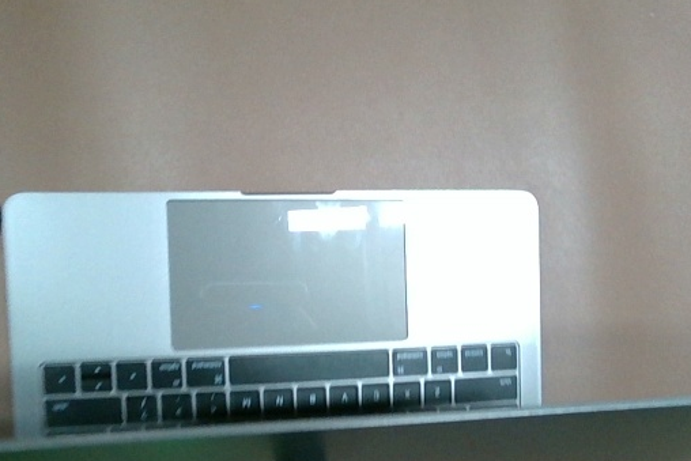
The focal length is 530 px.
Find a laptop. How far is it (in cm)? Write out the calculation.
Position in the image: (210, 308)
Opposite edges: (10, 315), (538, 290)
Size in the image = √((538 - 10)² + (315 - 290)²) = 529 px
True size ≈ 30.5 cm
Depth = focal length × true size / size in the image = 530 × 30.5 / 529 = 30.6 cm
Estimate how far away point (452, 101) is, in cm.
32.0
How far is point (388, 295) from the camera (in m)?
0.312
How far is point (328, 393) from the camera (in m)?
0.307
